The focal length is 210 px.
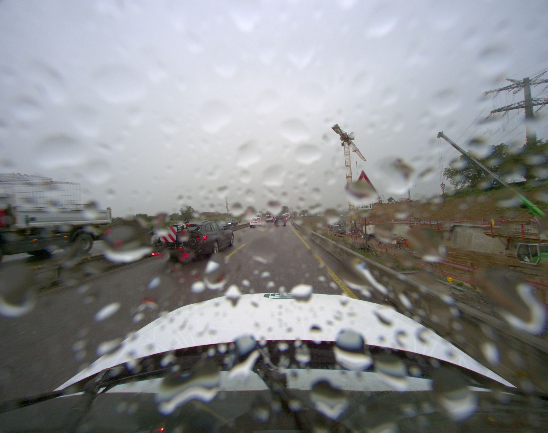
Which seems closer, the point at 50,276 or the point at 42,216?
the point at 50,276

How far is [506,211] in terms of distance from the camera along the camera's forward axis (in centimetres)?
3396

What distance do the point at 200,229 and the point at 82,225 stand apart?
26.0 feet

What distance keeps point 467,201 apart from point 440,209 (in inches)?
242

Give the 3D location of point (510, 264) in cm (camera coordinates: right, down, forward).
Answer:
(2156, 449, 1900)

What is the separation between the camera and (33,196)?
8315mm

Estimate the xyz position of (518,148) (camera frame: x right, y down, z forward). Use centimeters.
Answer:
(5715, -1559, 4873)

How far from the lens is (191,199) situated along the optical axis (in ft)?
20.5

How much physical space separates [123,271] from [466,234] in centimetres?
4773

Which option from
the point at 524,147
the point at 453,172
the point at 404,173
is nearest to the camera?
the point at 404,173

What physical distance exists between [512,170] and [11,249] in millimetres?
80696

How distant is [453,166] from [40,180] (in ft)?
297

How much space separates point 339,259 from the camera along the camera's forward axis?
7084 millimetres

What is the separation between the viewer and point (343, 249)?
7348 mm

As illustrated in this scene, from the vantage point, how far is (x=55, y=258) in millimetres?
8758

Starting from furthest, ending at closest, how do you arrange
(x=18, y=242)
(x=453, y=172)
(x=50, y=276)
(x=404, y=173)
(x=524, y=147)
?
(x=453, y=172) → (x=524, y=147) → (x=18, y=242) → (x=404, y=173) → (x=50, y=276)

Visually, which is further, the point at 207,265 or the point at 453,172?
the point at 453,172

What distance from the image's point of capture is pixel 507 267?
19.9m

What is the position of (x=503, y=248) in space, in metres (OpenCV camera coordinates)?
(31.99, 4.70, 29.06)

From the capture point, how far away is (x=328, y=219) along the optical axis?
24.7ft

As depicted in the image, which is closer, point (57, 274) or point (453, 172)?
point (57, 274)

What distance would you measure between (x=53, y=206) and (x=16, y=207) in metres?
1.40

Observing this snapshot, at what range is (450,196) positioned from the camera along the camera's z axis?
186ft
